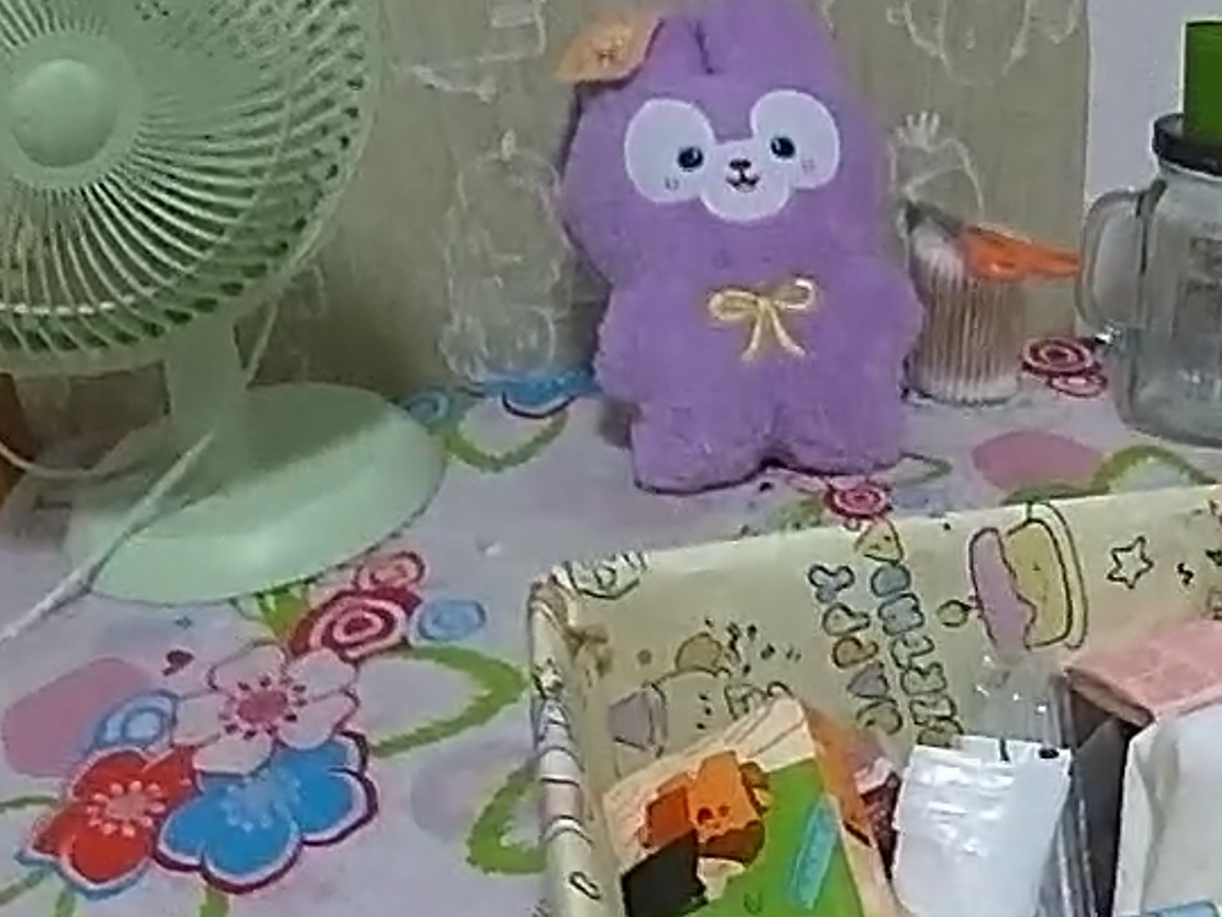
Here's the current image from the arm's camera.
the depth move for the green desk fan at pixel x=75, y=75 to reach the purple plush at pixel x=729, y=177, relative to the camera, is farther
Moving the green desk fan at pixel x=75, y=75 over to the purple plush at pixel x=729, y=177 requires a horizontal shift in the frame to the right.
